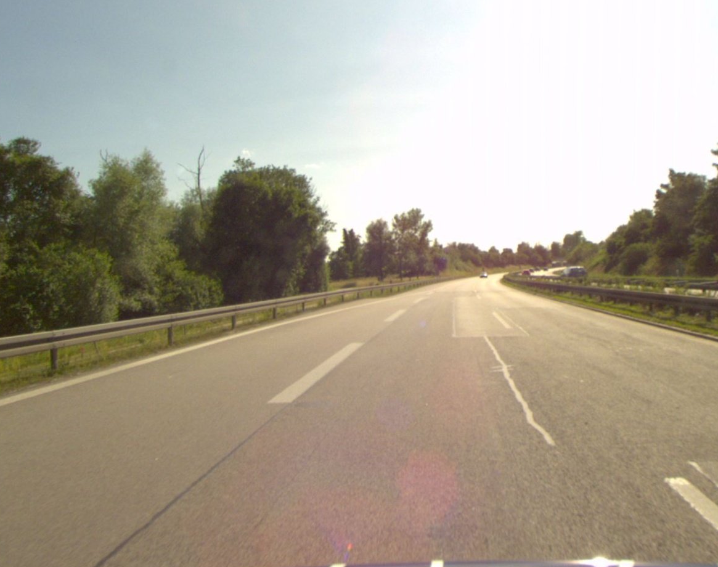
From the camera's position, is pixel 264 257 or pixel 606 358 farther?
pixel 264 257

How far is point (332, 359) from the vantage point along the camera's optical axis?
37.2ft

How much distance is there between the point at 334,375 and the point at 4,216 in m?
30.4

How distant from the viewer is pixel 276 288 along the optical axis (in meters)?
57.1

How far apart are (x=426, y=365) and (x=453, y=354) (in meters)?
1.37

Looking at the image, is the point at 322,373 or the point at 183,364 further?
the point at 183,364

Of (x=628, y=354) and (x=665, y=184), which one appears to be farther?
(x=665, y=184)

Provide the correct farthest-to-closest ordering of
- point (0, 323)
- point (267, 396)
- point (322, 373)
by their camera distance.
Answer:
1. point (0, 323)
2. point (322, 373)
3. point (267, 396)

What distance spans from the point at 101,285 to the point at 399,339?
23.6 metres

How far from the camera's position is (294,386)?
8.78 m

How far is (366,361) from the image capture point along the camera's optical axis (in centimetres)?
1102

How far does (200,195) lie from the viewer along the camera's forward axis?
66880 mm

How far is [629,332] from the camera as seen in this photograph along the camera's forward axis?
13679mm

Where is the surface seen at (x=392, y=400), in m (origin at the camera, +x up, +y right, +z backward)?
(-1.55, 0.51, -7.46)

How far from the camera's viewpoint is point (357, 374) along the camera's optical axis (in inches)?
373

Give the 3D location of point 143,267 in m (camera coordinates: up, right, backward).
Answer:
(1.07, -13.64, -39.29)

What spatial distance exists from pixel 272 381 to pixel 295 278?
52.5 metres

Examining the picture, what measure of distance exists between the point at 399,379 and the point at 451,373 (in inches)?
37.9

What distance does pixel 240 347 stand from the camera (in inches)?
559

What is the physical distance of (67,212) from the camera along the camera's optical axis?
3597 centimetres

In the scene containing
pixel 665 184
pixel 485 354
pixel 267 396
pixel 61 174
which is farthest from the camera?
pixel 665 184

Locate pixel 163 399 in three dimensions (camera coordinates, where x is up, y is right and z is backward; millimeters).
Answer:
(-1640, -2672, -8481)

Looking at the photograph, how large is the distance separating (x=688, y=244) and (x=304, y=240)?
40813 millimetres
